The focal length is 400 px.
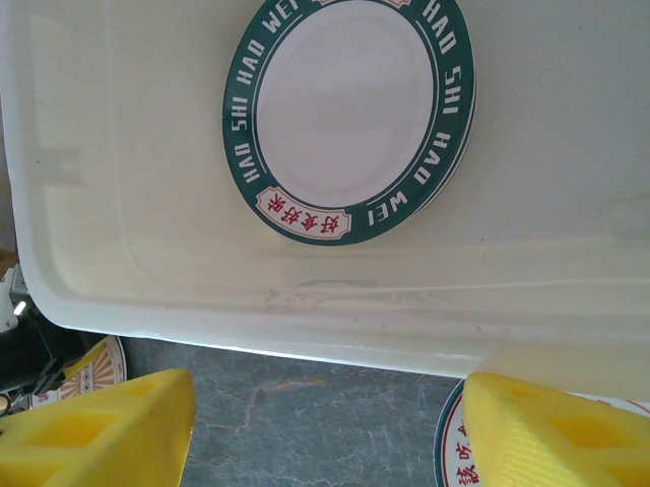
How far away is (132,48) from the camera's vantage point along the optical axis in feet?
0.81

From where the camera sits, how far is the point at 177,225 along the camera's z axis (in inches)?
10.34

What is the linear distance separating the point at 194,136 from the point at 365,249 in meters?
0.15

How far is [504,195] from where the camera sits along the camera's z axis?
240 millimetres

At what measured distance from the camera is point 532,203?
0.23 m

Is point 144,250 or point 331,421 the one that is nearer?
point 144,250

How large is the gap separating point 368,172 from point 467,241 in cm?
7.7

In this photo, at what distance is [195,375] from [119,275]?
22.3 cm

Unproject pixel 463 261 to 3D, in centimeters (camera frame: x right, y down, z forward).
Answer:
(8.6, 1.3, 25.3)

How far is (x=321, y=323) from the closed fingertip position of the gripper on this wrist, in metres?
0.02

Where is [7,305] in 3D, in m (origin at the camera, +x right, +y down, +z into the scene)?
(-0.310, 0.063, 0.379)

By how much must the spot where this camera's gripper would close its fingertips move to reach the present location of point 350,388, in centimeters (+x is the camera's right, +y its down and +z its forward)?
(1.7, 8.0, 21.6)

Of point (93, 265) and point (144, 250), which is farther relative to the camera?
point (144, 250)

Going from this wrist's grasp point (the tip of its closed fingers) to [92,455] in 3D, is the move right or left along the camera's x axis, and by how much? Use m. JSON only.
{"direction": "left", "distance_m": 0.035}

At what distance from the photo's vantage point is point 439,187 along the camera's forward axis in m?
0.23

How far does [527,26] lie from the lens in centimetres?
23.0

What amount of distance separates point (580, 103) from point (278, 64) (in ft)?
0.63

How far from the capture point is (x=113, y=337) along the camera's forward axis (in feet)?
1.53

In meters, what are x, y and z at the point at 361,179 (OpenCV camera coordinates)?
(0.021, -0.040, 0.259)

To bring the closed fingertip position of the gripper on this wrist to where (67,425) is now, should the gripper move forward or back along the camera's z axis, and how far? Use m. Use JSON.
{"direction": "back", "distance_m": 0.023}

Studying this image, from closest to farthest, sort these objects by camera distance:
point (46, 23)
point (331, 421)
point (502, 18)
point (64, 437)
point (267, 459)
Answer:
point (64, 437)
point (46, 23)
point (502, 18)
point (331, 421)
point (267, 459)

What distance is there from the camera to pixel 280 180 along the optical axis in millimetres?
283

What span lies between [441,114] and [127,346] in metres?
0.43

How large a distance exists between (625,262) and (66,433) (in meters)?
0.25

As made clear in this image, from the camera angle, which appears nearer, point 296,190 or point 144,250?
point 144,250

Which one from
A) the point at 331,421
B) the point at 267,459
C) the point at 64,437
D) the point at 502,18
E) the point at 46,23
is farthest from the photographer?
the point at 267,459

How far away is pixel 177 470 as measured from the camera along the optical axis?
0.09 metres
